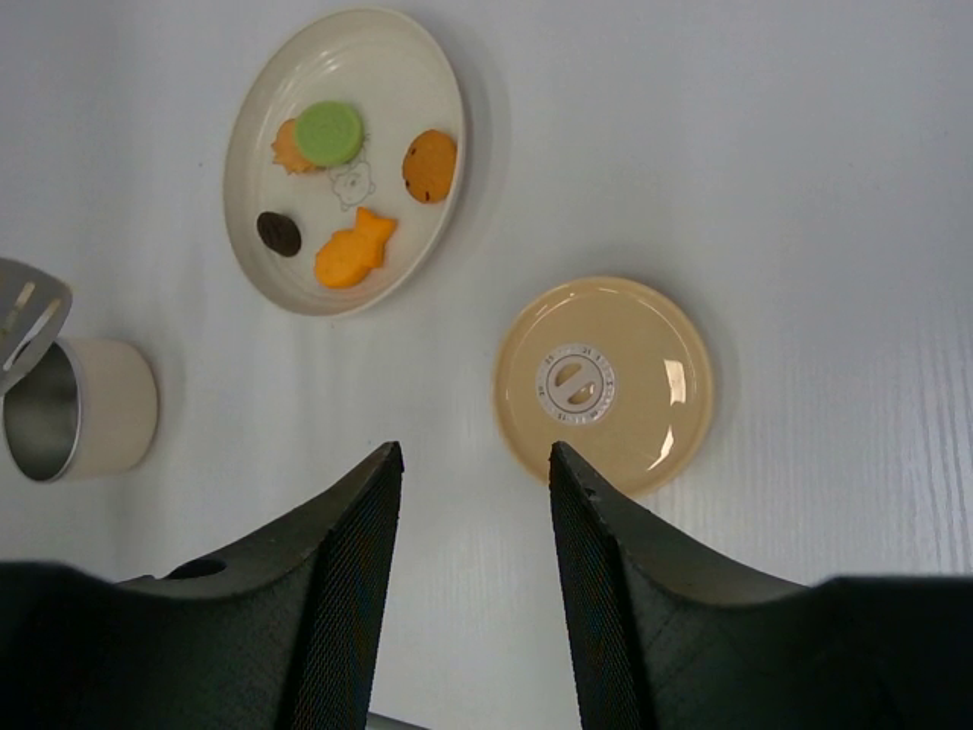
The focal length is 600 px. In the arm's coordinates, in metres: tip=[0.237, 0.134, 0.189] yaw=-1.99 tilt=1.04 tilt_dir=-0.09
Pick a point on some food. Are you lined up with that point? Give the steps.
Food: at (354, 253)
Where the gripper would land if lowered vertically: (636, 434)
Error right in the image ≈ -0.171 m
Error up in the image ≈ 0.110 m
Image right, in the arm's axes = (cos(yaw), sin(yaw)) = (cos(-1.99), sin(-1.99)) = (-0.407, -0.913)
Image up, in the arm's axes = (-sin(yaw), cos(yaw)) = (0.913, -0.407)
Move = error right * image right + error up * image up = -0.171 * (-0.407, -0.913) + 0.110 * (0.913, -0.407) = (0.170, 0.111) m
Goal = tip + move = (0.237, 0.134) + (0.170, 0.111) = (0.407, 0.245) m
Length of the move = sqrt(0.170^2 + 0.111^2) = 0.203 m
Lined up (within 0.02 m)? 0.203 >= 0.02, so no
